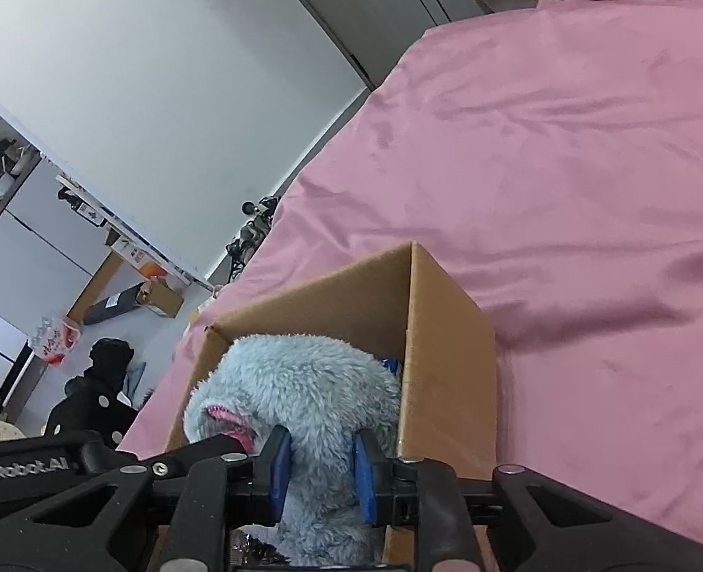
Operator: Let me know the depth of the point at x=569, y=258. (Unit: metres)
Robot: 0.249 m
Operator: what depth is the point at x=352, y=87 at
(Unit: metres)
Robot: 1.569 m
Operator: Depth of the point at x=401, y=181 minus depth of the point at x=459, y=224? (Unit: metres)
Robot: 0.071 m
